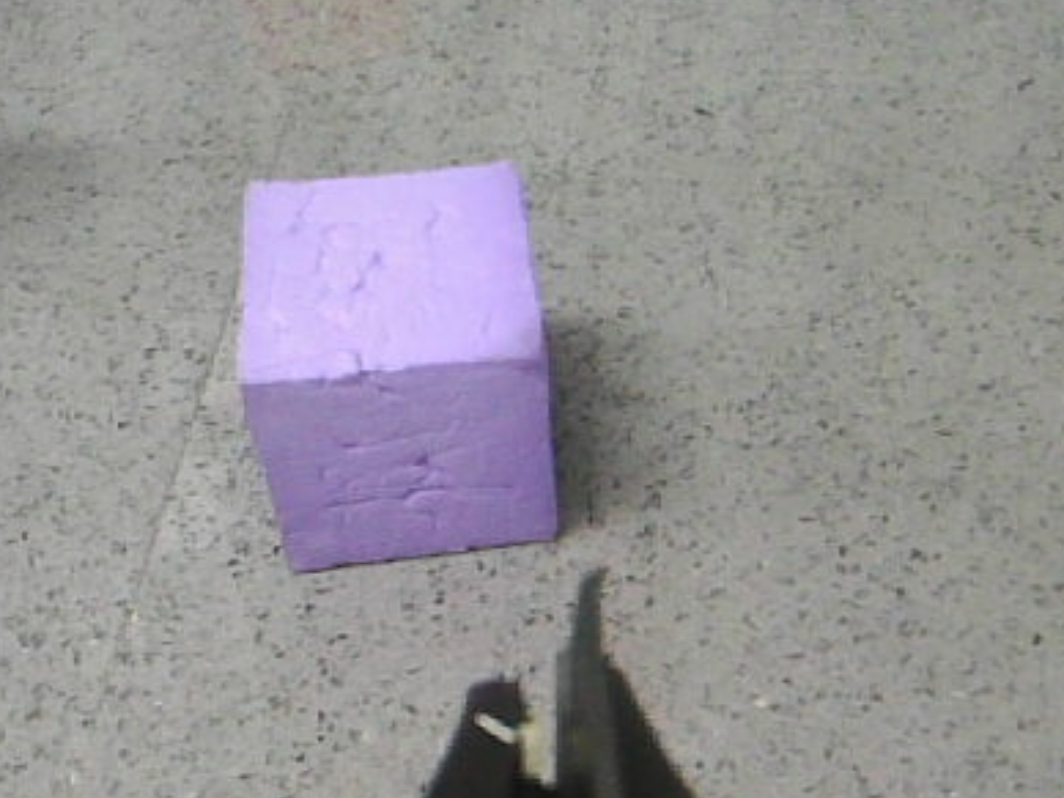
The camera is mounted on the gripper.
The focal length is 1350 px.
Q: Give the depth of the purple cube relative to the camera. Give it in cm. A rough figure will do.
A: 25 centimetres
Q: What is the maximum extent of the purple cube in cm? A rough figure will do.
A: 8 centimetres
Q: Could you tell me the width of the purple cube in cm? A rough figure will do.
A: 6 centimetres
